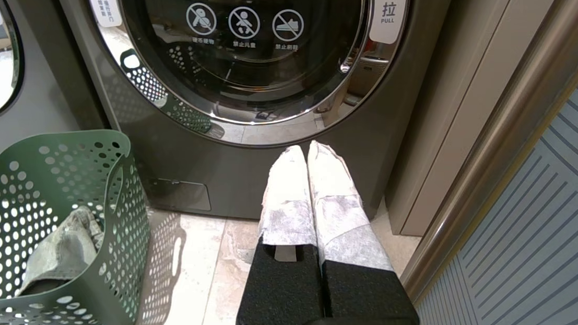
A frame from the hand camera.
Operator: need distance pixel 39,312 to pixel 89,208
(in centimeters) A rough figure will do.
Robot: approximately 39 centimeters
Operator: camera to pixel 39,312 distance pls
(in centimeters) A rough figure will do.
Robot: approximately 52 centimeters
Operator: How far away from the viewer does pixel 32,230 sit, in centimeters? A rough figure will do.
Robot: approximately 73 centimeters
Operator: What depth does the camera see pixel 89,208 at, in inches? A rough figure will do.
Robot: approximately 34 inches
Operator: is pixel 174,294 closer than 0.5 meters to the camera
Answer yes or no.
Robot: no
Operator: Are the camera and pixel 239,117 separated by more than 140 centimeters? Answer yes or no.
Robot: no
